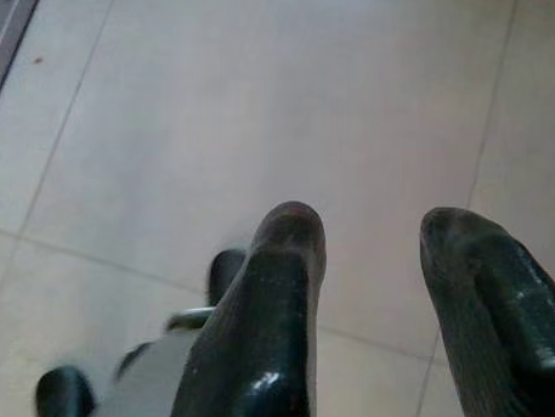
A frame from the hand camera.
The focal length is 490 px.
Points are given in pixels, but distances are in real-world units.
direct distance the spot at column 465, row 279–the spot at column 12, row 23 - 82.7 centimeters
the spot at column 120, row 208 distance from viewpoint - 69.7 centimeters
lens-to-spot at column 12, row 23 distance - 73.5 centimeters
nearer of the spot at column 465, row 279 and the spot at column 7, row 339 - the spot at column 465, row 279
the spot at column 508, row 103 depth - 69.2 centimeters
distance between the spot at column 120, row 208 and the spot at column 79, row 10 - 30.0 centimeters
